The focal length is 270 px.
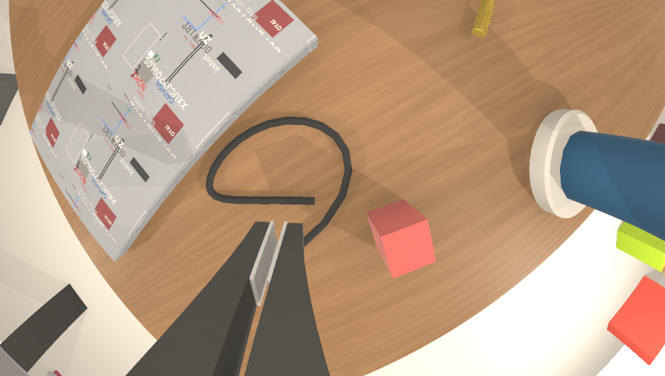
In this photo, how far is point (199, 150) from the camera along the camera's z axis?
135 millimetres

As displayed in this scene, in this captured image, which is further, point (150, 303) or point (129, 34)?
point (150, 303)

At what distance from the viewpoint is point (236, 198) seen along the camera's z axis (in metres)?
0.154

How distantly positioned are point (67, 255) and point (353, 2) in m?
1.555

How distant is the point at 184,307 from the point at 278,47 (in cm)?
19.4

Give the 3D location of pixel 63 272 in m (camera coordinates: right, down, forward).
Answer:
(-1.415, 0.447, 0.854)

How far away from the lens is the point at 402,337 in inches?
7.63

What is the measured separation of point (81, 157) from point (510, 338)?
5.899 ft

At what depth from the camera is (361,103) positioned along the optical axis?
15.1 cm

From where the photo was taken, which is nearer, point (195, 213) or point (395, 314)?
point (195, 213)

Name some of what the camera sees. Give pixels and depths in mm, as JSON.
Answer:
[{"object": "book", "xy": [155, 100], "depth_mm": 125}, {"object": "block", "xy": [401, 237], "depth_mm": 130}, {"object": "bolt", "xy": [483, 18], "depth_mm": 130}]

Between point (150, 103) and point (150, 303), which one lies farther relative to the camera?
point (150, 303)

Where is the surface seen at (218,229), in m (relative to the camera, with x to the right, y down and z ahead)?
(-0.073, 0.027, 0.161)

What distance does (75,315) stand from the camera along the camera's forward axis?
2.642 ft

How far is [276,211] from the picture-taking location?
162 mm

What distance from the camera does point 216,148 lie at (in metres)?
0.150

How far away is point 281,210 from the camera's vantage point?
0.530 ft

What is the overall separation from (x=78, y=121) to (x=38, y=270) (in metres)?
1.789
